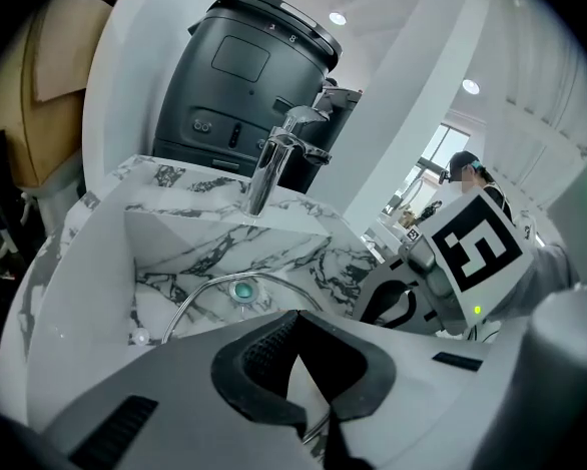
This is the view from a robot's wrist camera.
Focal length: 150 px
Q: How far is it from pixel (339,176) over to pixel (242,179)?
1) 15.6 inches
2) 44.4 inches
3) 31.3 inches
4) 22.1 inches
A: 1)
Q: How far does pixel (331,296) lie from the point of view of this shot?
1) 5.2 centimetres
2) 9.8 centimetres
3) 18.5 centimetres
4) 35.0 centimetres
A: 4)
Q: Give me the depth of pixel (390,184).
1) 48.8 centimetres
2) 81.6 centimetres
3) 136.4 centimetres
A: 1)
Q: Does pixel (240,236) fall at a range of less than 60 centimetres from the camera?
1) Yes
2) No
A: 1)
